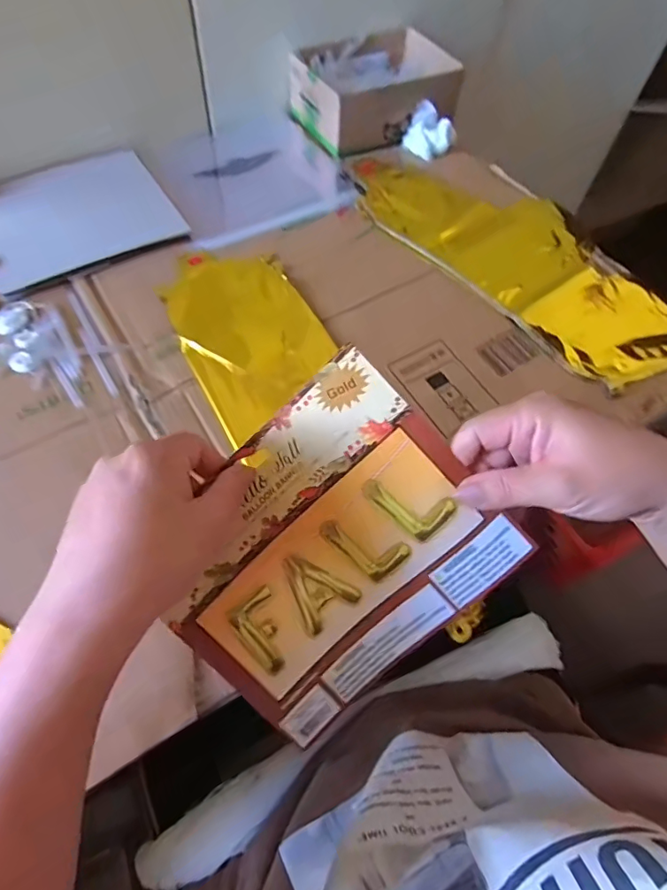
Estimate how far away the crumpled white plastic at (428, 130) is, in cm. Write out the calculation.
Edge pixels: (433, 105), (404, 149)
True size ~ 6.6 cm
Size in pixels = sqrt((433 - 404)**2 + (149 - 105)**2) = 53 px
Focal length ~ 500 px
Depth = focal length * true size / size in pixels = 500 * 6.6 / 53 = 62.3 cm
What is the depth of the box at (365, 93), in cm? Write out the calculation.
Edge pixels: (289, 111), (464, 72)
True size ~ 22.8 cm
Size in pixels = sqrt((464 - 289)**2 + (111 - 72)**2) = 179 px
Depth = focal length * true size / size in pixels = 500 * 22.8 / 179 = 63.7 cm
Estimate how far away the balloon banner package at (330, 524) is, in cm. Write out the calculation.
Edge pixels: (207, 662), (443, 436)
True size ~ 19.5 cm
Size in pixels = sqrt((443 - 207)**2 + (662 - 436)**2) = 327 px
Depth = focal length * true size / size in pixels = 500 * 19.5 / 327 = 29.8 cm
